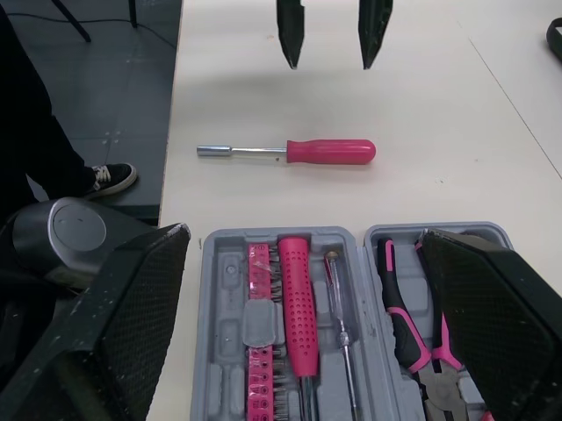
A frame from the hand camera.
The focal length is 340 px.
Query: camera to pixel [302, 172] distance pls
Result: Approximately 33.2 cm.
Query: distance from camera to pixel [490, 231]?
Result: Approximately 27.9 cm.
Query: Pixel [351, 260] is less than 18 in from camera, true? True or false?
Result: True.
